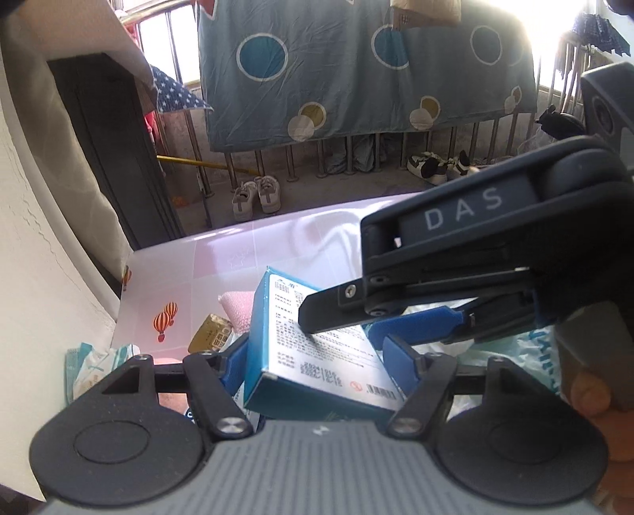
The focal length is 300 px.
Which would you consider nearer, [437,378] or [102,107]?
[437,378]

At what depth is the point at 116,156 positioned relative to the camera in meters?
0.485

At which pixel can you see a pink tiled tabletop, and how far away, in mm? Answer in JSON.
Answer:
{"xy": [222, 262], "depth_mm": 423}

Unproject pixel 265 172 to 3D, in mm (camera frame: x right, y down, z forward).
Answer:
(-275, -500, 1448)

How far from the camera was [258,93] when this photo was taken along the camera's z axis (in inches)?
43.06

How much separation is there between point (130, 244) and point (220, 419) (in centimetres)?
61.1

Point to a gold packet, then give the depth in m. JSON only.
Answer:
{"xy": [210, 333], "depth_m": 0.309}

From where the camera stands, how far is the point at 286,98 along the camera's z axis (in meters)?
1.131

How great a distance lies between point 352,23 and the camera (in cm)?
92.3

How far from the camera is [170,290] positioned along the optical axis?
39.4 centimetres

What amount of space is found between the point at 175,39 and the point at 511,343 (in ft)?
4.882

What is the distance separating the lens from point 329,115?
1.217 meters

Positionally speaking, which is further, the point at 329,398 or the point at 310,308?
the point at 310,308

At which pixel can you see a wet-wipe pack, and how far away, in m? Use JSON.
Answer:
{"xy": [95, 365], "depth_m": 0.188}

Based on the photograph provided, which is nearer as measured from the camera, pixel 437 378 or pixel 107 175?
pixel 437 378

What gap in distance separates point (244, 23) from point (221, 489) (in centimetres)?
136.2

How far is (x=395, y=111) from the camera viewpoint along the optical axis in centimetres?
123.2

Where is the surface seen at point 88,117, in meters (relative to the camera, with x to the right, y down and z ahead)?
(-0.427, -0.283, 0.368)

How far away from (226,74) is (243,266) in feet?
3.436

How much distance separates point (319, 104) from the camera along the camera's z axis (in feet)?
3.865
